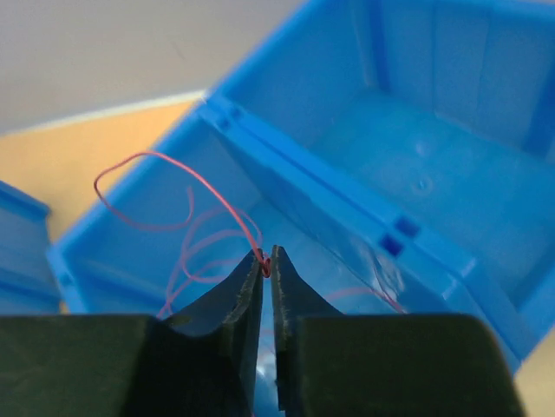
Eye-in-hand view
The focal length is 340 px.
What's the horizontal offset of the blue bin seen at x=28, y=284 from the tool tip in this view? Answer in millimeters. Left: 239 mm.
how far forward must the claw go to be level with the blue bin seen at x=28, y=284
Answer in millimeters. 77 mm.
